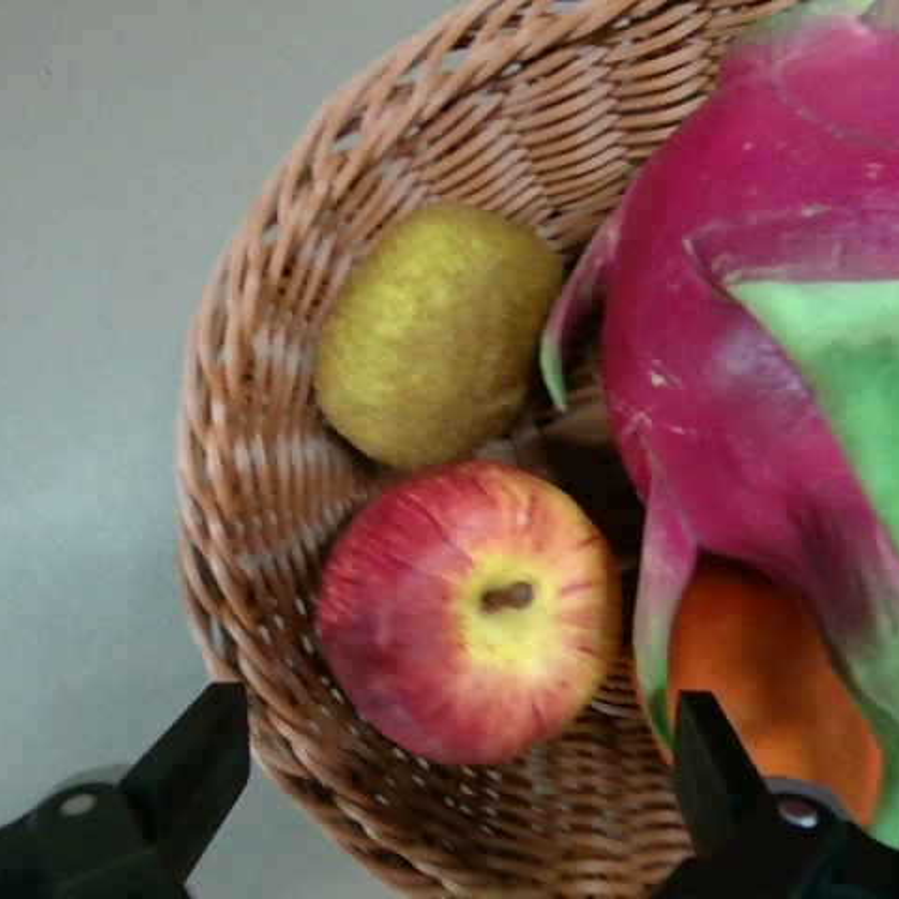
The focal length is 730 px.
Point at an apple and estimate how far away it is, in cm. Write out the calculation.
Position in the image: (471, 613)
Edge pixels: (358, 711), (582, 512)
Size in pixels = √((582 − 358)² + (711 − 512)²) = 300 px
True size ≈ 6.8 cm
Depth = focal length × true size ÷ size in pixels = 730 × 6.8 ÷ 300 = 16.5 cm
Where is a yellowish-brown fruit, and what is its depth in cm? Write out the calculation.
Position in the image: (429, 338)
Edge pixels: (377, 460), (494, 215)
Size in pixels = √((494 − 377)² + (460 − 215)²) = 272 px
True size ≈ 6.6 cm
Depth = focal length × true size ÷ size in pixels = 730 × 6.6 ÷ 272 = 17.7 cm
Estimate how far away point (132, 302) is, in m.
0.233
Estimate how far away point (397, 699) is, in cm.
15.9
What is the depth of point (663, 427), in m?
0.140
